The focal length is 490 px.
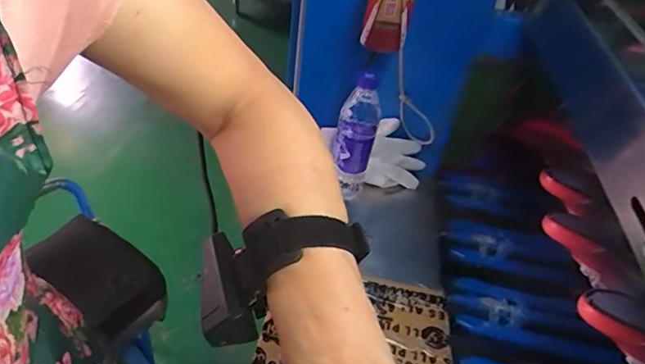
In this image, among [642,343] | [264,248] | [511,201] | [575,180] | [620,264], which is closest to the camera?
[264,248]

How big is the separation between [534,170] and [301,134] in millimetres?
783

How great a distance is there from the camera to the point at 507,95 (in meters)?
0.985

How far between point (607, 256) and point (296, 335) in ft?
2.071

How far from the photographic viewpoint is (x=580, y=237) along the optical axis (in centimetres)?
75.2

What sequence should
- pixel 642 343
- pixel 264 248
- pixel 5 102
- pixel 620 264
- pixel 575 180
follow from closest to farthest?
pixel 5 102 < pixel 264 248 < pixel 642 343 < pixel 620 264 < pixel 575 180

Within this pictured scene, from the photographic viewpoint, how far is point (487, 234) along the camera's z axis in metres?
0.883

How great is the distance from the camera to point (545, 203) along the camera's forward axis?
0.967 m

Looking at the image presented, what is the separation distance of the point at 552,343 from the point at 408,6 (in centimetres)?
51.5

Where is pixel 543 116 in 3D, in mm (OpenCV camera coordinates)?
(390, -119, 939)

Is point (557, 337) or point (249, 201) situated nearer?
point (249, 201)

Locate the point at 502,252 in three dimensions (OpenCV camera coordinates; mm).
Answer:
(294, 116, 866)

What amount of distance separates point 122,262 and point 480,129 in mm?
756

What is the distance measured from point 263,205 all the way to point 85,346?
20.6 centimetres

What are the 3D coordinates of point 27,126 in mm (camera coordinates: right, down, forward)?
(-124, -23, 190)

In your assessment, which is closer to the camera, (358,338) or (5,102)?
(5,102)

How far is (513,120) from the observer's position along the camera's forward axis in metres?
0.995

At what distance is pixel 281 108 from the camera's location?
0.332 meters

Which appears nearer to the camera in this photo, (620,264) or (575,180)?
(620,264)

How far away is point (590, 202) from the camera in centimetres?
82.6

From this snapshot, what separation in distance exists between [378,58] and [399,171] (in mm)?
201

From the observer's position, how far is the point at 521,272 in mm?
839

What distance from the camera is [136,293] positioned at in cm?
83.3
